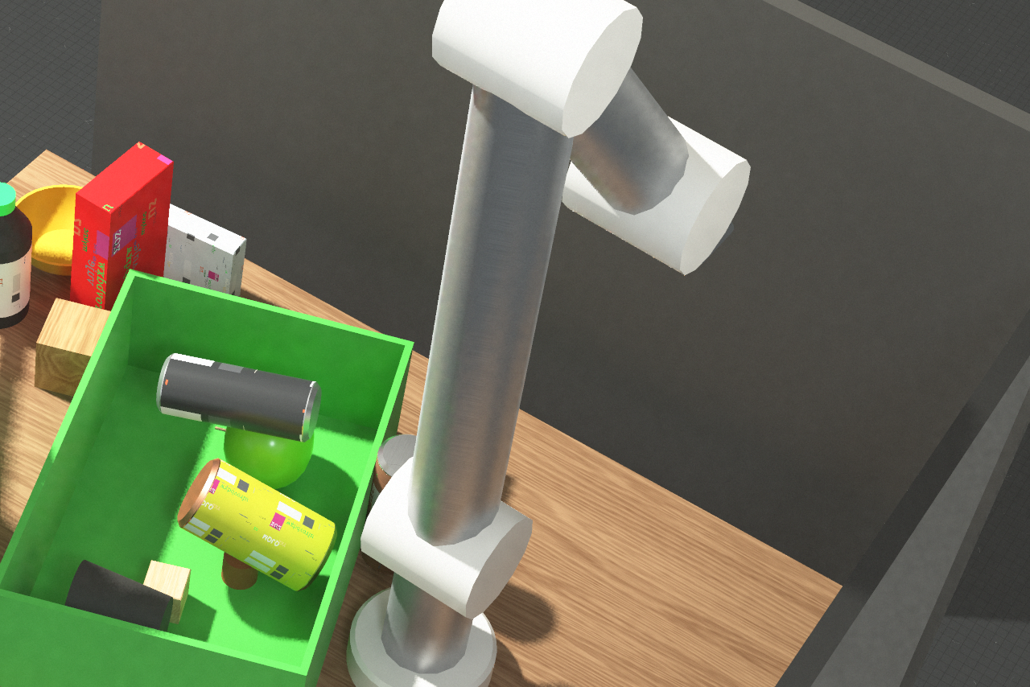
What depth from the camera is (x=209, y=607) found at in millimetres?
2327

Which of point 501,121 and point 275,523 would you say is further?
point 275,523

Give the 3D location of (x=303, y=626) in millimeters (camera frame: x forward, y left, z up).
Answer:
(2329, 180, -241)

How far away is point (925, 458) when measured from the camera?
8.028 feet

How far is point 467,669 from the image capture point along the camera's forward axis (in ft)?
7.496

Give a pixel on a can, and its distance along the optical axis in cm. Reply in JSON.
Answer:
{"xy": [238, 397], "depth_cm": 232.5}

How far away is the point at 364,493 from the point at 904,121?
1.778 ft

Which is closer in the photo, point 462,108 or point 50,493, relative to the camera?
point 50,493

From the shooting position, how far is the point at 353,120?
2573 millimetres

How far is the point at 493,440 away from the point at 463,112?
0.519m

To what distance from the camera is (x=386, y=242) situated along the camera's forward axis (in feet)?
8.696

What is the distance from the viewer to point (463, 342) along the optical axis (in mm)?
1974

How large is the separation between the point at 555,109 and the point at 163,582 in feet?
2.363

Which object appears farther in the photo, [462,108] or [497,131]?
[462,108]

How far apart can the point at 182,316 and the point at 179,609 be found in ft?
0.944

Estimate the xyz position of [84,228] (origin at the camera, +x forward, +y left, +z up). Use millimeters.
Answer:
(2416, 380, 101)

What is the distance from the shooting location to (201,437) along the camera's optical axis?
2.455m

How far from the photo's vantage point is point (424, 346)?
8.898 feet
